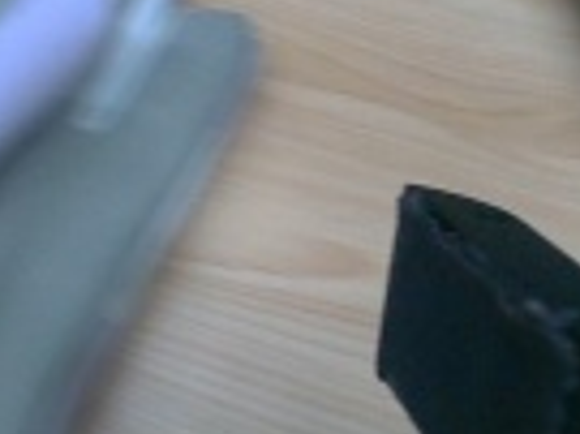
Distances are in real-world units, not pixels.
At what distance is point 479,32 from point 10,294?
163 mm

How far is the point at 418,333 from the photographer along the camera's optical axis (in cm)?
9.8

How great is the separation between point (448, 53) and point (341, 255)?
77mm

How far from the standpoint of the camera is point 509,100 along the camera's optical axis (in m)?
0.276

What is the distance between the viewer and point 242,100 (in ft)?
0.879

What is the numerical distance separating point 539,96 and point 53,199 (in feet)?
0.461

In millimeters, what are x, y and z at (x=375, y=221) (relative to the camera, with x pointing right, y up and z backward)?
(20, -1, -249)

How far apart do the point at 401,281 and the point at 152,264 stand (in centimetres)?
14.0

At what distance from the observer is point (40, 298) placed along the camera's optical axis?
0.645 feet

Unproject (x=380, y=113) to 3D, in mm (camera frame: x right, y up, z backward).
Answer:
(23, 28, -270)

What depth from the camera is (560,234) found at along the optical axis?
0.253 m

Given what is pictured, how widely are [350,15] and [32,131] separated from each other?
114 mm

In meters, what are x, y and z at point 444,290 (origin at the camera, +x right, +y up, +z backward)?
(0.014, -0.007, -0.093)

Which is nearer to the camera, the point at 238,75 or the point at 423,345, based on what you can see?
the point at 423,345

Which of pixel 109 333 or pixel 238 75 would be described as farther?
pixel 238 75

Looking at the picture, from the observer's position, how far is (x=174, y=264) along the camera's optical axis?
235 millimetres

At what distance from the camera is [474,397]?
0.088 metres

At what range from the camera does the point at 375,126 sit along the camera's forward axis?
267 mm

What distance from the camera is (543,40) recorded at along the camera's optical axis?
0.954 feet

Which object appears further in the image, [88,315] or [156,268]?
[156,268]

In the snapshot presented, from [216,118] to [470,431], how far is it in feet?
0.527

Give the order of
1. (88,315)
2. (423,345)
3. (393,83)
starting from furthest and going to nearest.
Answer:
(393,83) > (88,315) > (423,345)

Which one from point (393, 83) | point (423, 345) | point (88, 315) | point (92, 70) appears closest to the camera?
point (423, 345)
